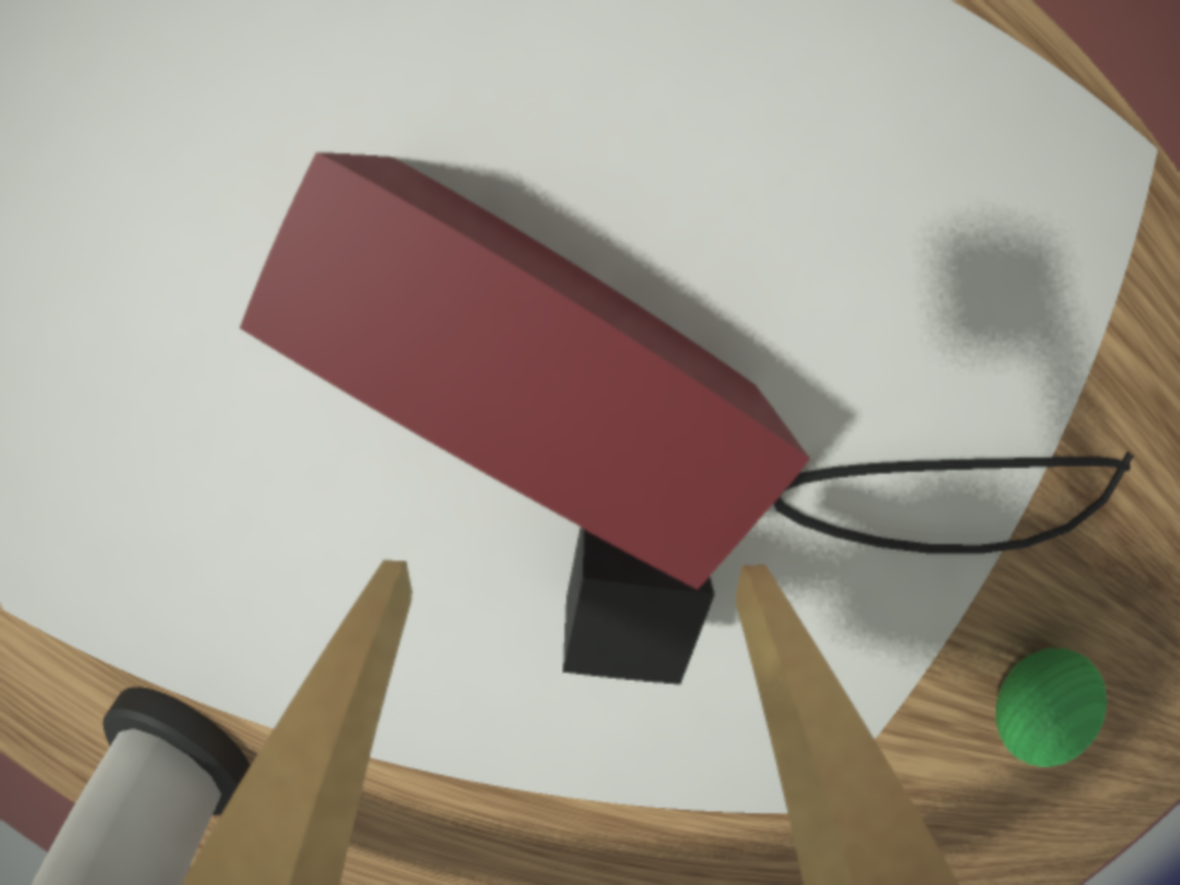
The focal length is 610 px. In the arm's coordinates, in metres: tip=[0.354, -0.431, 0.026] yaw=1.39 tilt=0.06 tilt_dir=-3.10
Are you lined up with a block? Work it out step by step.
Block: at (519, 364)
Going straight down, the gripper lands at: (578, 460)
Error right in the image ≈ -0.011 m
Error up in the image ≈ 0.046 m
Image right, in the arm's axes = (cos(yaw), sin(yaw)) = (cos(1.39), sin(1.39)) = (0.180, 0.984)
Image up, in the arm's axes = (-sin(yaw), cos(yaw)) = (-0.984, 0.180)
Move = error right · image right + error up · image up = -0.011 · (0.180, 0.984) + 0.046 · (-0.984, 0.180) = (-0.047, -0.003) m
Target = tip + move = (0.354, -0.431) + (-0.047, -0.003) = (0.307, -0.434) m
Distance to move = √((-0.047)² + (-0.003)²) = 0.047 m
Lined up (within 0.02 m)? 0.047 ≥ 0.02, so no
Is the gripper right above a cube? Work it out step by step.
Cube: at (629, 616)
Going straight down, the gripper lands at: (578, 460)
Error right in the image ≈ 0.016 m
Error up in the image ≈ -0.031 m
Image right, in the arm's axes = (cos(yaw), sin(yaw)) = (cos(1.39), sin(1.39)) = (0.180, 0.984)
Image up, in the arm's axes = (-sin(yaw), cos(yaw)) = (-0.984, 0.180)
Move = error right · image right + error up · image up = 0.016 · (0.180, 0.984) + (-0.031) · (-0.984, 0.180) = (0.033, 0.010) m
Target = tip + move = (0.354, -0.431) + (0.033, 0.010) = (0.387, -0.421) m
Distance to move = √(0.033² + 0.010²) = 0.034 m
Lined up (within 0.02 m)? 0.034 ≥ 0.02, so no
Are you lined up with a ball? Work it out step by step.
Ball: at (1051, 707)
Going straight down, the gripper lands at: (578, 460)
Error right in the image ≈ 0.201 m
Error up in the image ≈ -0.094 m
Image right, in the arm's axes = (cos(yaw), sin(yaw)) = (cos(1.39), sin(1.39)) = (0.180, 0.984)
Image up, in the arm's axes = (-sin(yaw), cos(yaw)) = (-0.984, 0.180)
Move = error right · image right + error up · image up = 0.201 · (0.180, 0.984) + (-0.094) · (-0.984, 0.180) = (0.129, 0.181) m
Target = tip + move = (0.354, -0.431) + (0.129, 0.181) = (0.483, -0.250) m
Distance to move = √(0.129² + 0.181²) = 0.222 m
Lined up (within 0.02 m)? 0.222 ≥ 0.02, so no
